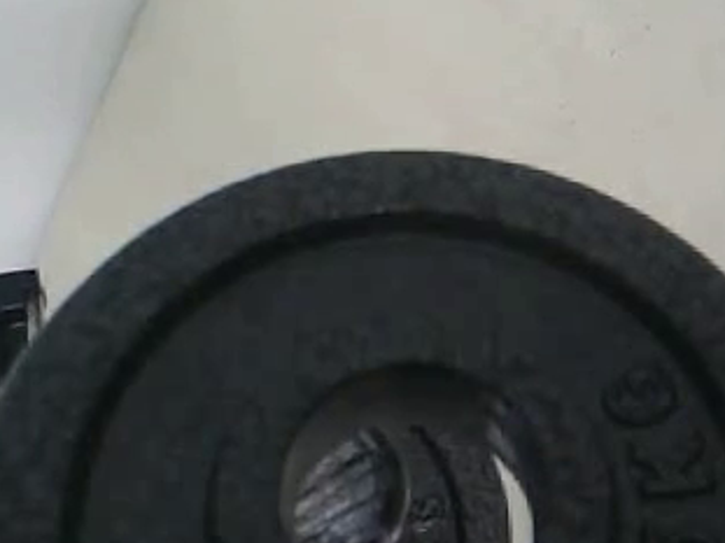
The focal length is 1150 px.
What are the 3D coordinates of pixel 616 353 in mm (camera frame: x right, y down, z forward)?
(22, 7, 97)

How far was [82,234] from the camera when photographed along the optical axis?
82.1cm

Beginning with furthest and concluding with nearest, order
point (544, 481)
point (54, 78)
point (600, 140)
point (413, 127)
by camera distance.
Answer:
point (54, 78)
point (413, 127)
point (600, 140)
point (544, 481)

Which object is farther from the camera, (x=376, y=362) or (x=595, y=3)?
(x=595, y=3)

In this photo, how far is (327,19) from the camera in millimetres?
615

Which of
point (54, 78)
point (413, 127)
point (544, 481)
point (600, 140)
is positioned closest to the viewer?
point (544, 481)

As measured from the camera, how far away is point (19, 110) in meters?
0.83

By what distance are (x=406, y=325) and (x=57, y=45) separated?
2.523ft

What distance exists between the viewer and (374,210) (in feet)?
0.33

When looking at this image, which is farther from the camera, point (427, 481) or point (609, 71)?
point (609, 71)

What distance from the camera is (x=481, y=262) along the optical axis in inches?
3.96

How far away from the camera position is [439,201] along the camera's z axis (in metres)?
0.10

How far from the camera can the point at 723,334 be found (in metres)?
0.10

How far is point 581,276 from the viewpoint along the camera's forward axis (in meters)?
0.10

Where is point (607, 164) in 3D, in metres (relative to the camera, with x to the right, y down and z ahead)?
(0.088, -0.039, 0.410)

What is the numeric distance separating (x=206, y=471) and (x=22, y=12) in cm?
76.3

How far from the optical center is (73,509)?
0.09 metres

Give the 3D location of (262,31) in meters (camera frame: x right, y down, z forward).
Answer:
(-0.059, -0.142, 0.676)

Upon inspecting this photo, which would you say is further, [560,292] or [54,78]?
[54,78]

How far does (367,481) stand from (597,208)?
1.30 inches

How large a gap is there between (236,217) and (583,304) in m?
0.03

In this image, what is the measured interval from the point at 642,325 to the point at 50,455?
0.05 meters
